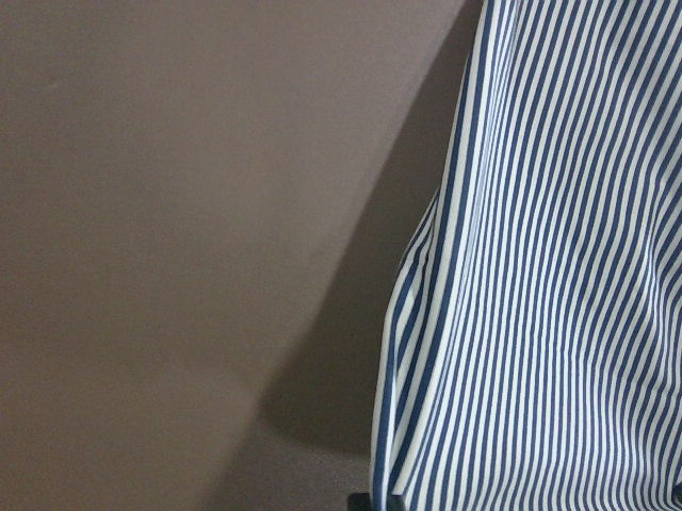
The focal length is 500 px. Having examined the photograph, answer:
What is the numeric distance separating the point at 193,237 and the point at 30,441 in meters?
0.102

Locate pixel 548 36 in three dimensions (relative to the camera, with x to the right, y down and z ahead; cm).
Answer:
(10.1, -10.8, 24.1)

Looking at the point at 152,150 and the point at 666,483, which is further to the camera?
the point at 666,483

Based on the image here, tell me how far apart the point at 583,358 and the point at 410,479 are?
10.4cm

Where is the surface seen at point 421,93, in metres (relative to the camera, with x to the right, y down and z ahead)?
(0.039, -0.080, 0.239)

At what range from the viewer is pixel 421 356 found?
0.182 metres

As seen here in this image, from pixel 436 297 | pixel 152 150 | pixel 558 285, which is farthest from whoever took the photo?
pixel 558 285

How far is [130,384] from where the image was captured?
203 millimetres

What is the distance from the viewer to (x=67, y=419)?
197mm

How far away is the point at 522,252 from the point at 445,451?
9.8 centimetres

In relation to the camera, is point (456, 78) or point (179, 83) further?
point (456, 78)

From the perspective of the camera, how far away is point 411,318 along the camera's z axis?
18.7 cm

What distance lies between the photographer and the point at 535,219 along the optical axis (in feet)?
0.778

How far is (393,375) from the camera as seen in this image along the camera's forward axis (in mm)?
179

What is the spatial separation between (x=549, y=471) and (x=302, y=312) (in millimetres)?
135

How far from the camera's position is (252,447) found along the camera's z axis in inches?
8.35

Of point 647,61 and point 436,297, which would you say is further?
point 647,61

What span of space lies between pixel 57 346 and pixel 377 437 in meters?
0.132

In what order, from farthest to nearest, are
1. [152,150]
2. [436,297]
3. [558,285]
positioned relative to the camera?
[558,285]
[152,150]
[436,297]

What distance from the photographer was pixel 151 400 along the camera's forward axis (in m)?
0.204

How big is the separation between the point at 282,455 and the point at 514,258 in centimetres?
13.8

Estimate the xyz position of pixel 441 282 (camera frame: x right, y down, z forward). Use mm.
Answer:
(38, 9, 190)

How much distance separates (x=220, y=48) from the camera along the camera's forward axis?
220 millimetres
